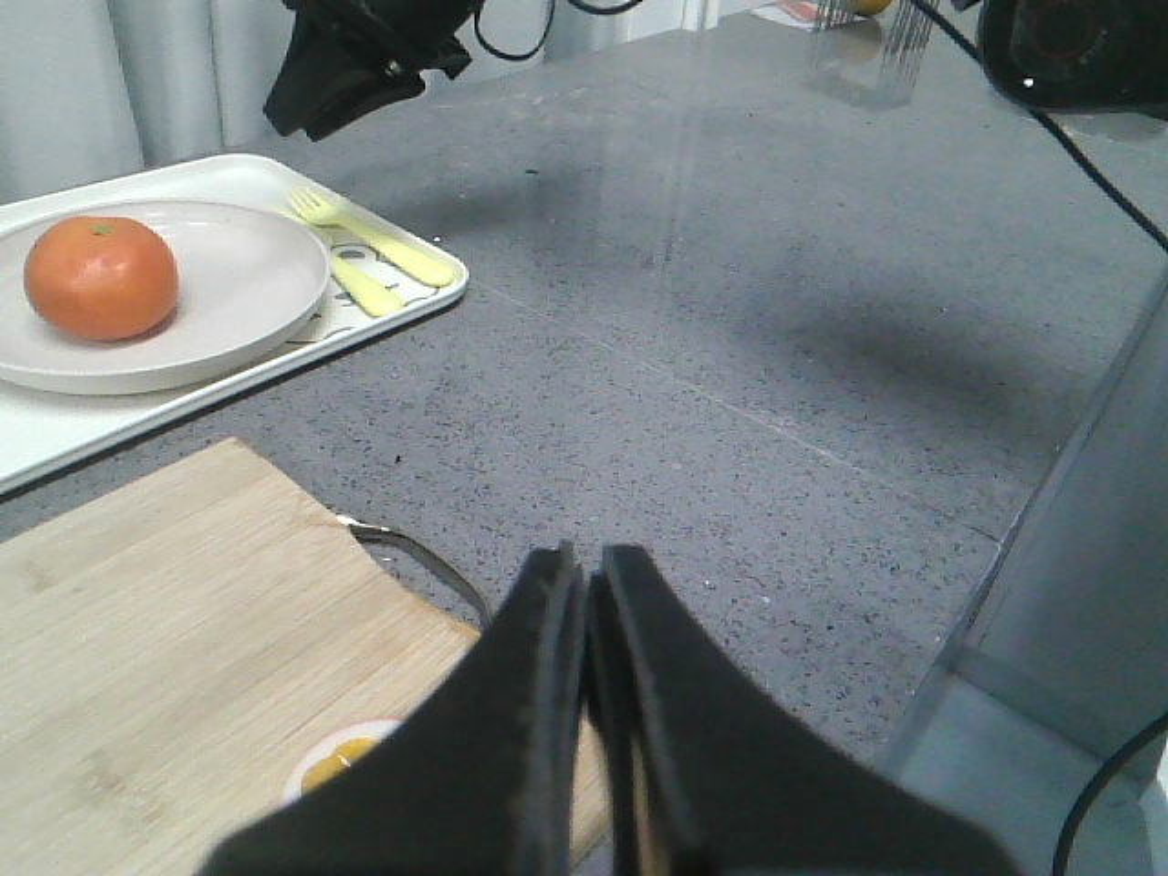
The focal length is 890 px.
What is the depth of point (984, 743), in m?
1.157
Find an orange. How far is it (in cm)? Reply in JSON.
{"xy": [99, 272], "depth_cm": 45.0}
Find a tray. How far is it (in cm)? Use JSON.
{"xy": [55, 429], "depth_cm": 42.5}
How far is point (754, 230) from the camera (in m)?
0.682
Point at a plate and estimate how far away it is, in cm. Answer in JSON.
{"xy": [252, 269], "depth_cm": 56.4}
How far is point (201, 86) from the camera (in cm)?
70.1
